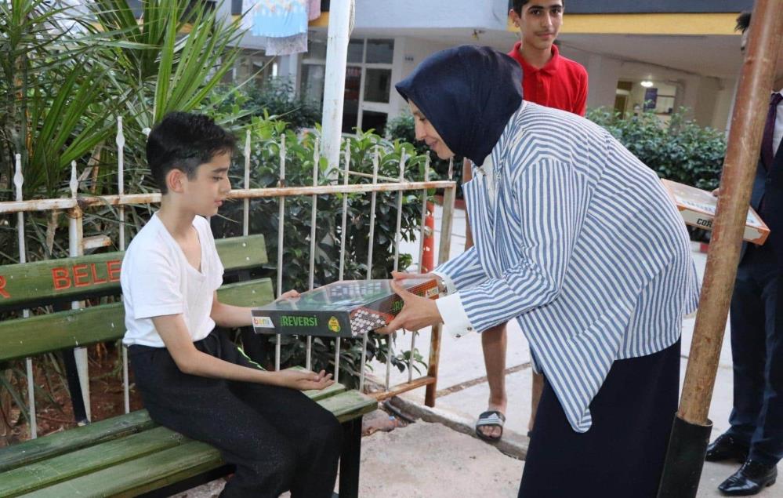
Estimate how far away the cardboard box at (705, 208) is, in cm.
250.0
